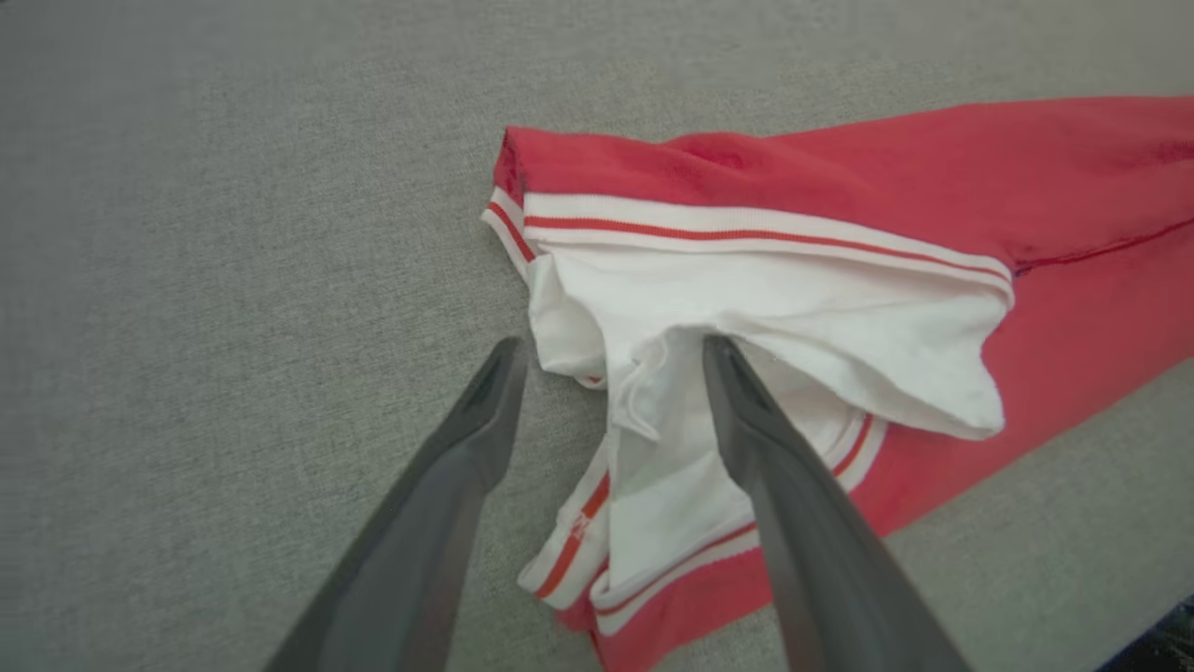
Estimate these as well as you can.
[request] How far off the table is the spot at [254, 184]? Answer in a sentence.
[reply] It's 0.0cm up.
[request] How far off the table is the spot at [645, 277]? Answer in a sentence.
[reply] Its height is 1.7cm.
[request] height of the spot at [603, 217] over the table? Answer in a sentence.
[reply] Its height is 1.7cm.
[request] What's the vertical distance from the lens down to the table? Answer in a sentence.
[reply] It's 14.6cm up.
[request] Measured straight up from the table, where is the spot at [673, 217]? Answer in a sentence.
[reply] Its height is 1.5cm.
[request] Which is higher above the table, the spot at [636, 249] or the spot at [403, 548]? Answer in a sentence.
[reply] It's the spot at [403, 548].
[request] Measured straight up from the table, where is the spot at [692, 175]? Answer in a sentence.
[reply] It's 1.6cm up.
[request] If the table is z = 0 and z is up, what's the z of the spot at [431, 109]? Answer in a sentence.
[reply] Its height is 0.0cm.
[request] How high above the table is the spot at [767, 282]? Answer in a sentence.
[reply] It's 1.7cm up.
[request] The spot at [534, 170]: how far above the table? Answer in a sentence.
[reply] Its height is 1.8cm.
